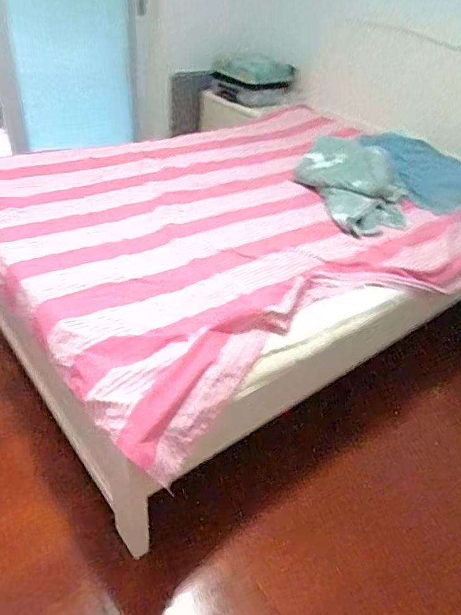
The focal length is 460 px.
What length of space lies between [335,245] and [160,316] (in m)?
0.66

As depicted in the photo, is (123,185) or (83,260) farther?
(123,185)

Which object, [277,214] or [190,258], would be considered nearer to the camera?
[190,258]

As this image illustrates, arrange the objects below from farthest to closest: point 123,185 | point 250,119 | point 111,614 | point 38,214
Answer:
1. point 250,119
2. point 123,185
3. point 38,214
4. point 111,614

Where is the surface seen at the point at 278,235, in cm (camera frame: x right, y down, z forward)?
(16.2, -24.0, 153.8)

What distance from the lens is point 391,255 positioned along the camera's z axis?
59.30 inches

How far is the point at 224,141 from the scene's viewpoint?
2.04 m

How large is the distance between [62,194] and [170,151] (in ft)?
1.73

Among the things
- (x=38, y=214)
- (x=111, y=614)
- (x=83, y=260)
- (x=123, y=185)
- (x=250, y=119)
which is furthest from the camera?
(x=250, y=119)

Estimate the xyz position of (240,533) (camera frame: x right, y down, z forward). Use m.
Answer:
(0.028, 0.633, 1.293)

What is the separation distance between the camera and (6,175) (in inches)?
65.97

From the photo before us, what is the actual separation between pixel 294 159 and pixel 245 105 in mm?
522

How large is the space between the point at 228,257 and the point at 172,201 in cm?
40.3

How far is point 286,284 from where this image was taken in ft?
4.43

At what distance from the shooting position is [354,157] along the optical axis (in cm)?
180.7

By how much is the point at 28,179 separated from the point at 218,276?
0.85 meters

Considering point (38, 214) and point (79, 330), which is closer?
point (79, 330)

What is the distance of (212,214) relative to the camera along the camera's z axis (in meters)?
1.66

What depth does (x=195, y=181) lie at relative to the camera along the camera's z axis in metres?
1.81

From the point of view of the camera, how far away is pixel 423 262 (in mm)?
1488

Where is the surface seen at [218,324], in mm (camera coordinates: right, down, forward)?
(-29, 42, 1148)

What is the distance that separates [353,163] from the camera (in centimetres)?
178.2

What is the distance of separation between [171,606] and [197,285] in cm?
82.7
